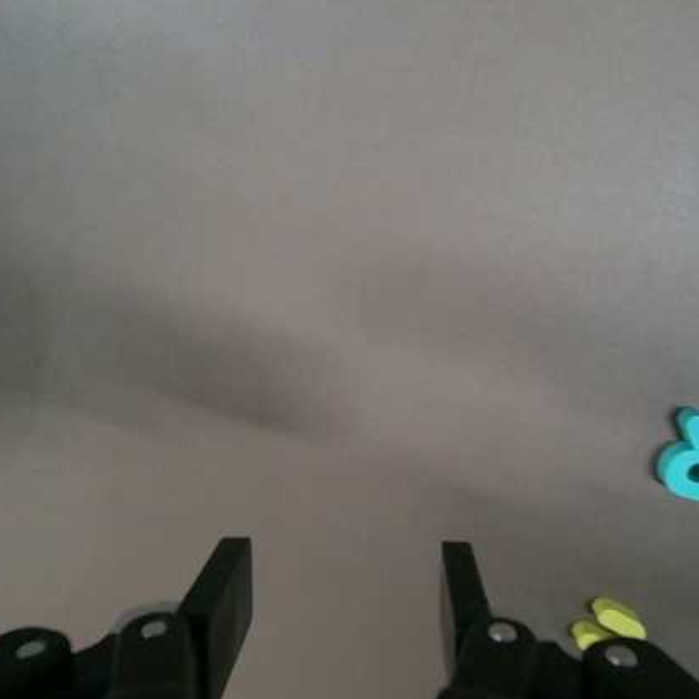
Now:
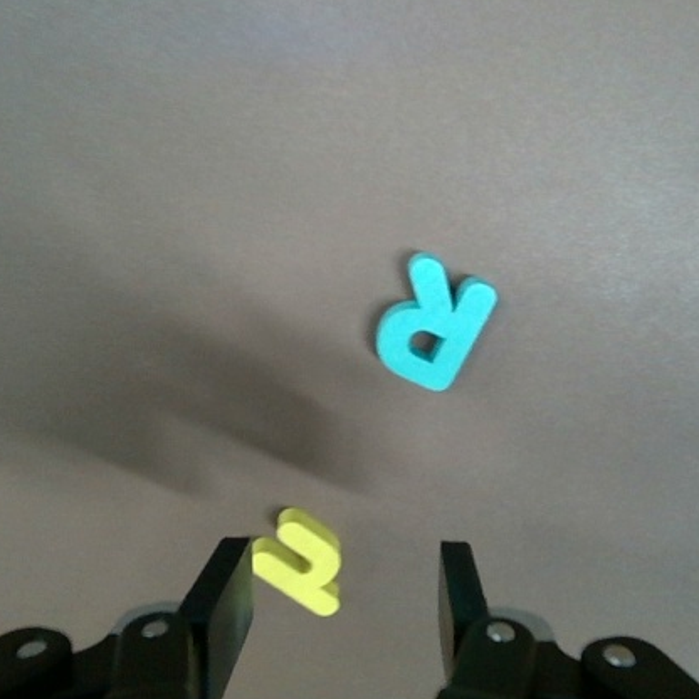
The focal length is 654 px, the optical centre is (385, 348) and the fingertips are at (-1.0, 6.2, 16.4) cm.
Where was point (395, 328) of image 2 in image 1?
[676, 465]
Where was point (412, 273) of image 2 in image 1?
[687, 427]
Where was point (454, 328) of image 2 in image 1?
out of view
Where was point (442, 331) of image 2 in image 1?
out of view
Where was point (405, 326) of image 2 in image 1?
[684, 463]
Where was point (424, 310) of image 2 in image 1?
[696, 450]
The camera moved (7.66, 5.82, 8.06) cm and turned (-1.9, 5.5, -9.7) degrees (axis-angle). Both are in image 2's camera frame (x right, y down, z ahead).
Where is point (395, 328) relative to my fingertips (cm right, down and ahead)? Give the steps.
Match in image 1: (676, 465)
Lens distortion: small
Without the rotation = (676, 465) rotated by (1.9, -5.5, 9.7) degrees = (582, 479)
Parallax in x = 582 - 395 = 187 px
Pixels from centre = 582 - 385 = 197 px
Depth = (focal length * move right - pixels from centre * move ahead) / parallax = (654 * 7.66 - 197 * 8.06) / 187 = (5009.64 - 1587.82) / 187 = 3421.82 / 187 = 18.3 cm
Right of the camera = (x - centre x) * depth / focal length = (395 - 385) * 18.3 / 654 = 0.3 cm
Down from the camera = (y - centre y) * depth / focal length = (328 - 348) * 18.3 / 654 = -0.6 cm
Offset = (right, down, depth) - fingertips = (0.3, -0.6, 18.3) - (-1.0, 6.2, 16.4) = (1.3, -6.8, 1.9) cm
Would the fingertips close on that exact spot? no
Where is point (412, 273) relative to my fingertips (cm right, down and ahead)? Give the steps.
Match in image 1: (687, 427)
Lens distortion: small
Without the rotation = (687, 427) rotated by (1.9, -5.5, 9.7) degrees = (598, 445)
Parallax in x = 598 - 412 = 186 px
Pixels from centre = 598 - 385 = 213 px
Depth = (focal length * move right - pixels from centre * move ahead) / parallax = (654 * 7.66 - 213 * 8.06) / 186 = (5009.64 - 1716.78) / 186 = 3292.86 / 186 = 17.7 cm
Right of the camera = (x - centre x) * depth / focal length = (412 - 385) * 17.7 / 654 = 0.7 cm
Down from the camera = (y - centre y) * depth / focal length = (273 - 348) * 17.7 / 654 = -2.0 cm
Offset = (right, down, depth) - fingertips = (0.7, -2.0, 17.7) - (-1.0, 6.2, 16.4) = (1.7, -8.2, 1.3) cm
Would the fingertips close on that exact spot? no
